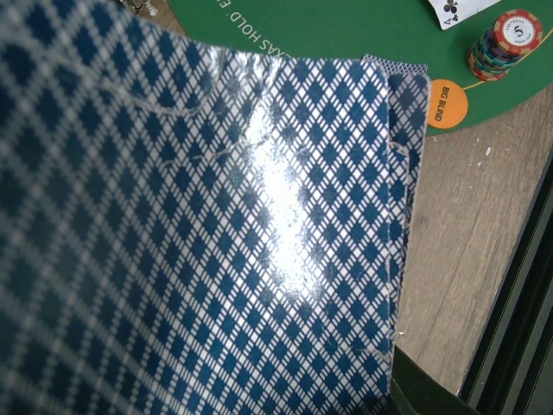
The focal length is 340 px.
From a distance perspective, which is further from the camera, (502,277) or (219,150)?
(502,277)

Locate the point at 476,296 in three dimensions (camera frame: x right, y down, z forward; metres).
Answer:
(0.178, 0.078, 0.303)

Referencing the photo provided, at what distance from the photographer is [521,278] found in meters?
0.31

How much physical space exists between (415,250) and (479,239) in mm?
61

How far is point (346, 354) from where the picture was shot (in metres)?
0.06

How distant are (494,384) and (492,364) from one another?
0.66 inches

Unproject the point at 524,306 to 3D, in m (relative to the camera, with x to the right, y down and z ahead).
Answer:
(0.223, 0.087, 0.305)

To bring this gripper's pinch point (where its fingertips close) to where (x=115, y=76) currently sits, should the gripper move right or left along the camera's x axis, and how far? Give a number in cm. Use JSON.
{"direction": "left", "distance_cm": 2.2}

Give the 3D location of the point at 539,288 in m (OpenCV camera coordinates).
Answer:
(0.237, 0.071, 0.306)

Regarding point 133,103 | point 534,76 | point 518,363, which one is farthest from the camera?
point 534,76

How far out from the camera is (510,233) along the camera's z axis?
0.31 metres

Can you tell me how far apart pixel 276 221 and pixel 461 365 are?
0.32 meters

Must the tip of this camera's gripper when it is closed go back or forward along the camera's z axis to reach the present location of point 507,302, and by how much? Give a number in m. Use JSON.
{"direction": "forward", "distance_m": 0.210}

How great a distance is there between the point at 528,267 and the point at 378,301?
0.34 meters

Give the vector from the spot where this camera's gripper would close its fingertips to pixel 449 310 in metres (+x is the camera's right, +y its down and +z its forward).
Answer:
(0.152, 0.055, 0.207)

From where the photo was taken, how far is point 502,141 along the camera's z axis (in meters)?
0.32

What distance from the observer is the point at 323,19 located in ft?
1.09

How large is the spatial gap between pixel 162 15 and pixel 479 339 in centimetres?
43.3

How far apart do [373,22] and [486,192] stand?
198 mm

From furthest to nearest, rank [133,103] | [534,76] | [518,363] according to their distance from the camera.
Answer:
[534,76], [518,363], [133,103]

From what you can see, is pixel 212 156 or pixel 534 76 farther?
pixel 534 76

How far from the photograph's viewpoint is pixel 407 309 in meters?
0.30

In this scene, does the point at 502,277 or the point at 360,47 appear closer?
the point at 502,277

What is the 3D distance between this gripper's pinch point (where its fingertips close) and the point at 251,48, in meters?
0.30

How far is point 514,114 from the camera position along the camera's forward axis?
0.32 meters

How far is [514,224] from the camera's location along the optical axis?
0.31 m

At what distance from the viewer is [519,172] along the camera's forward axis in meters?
0.32
